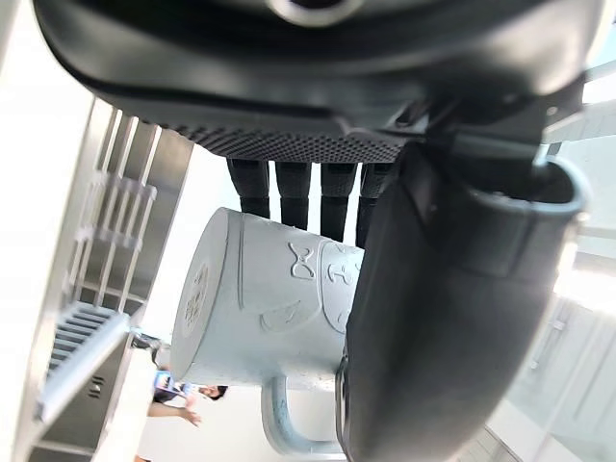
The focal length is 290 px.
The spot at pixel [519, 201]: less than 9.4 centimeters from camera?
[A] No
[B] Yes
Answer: B
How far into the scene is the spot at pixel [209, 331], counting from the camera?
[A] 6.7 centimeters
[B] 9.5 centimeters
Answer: B
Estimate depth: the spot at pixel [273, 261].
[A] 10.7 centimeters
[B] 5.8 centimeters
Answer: A
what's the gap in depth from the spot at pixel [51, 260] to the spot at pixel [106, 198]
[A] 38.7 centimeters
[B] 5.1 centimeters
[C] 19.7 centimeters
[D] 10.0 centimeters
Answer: C
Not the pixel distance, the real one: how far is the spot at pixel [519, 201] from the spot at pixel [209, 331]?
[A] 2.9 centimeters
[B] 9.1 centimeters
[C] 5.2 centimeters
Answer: B
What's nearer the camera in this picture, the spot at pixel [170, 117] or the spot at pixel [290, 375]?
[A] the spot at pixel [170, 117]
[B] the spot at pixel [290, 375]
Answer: A
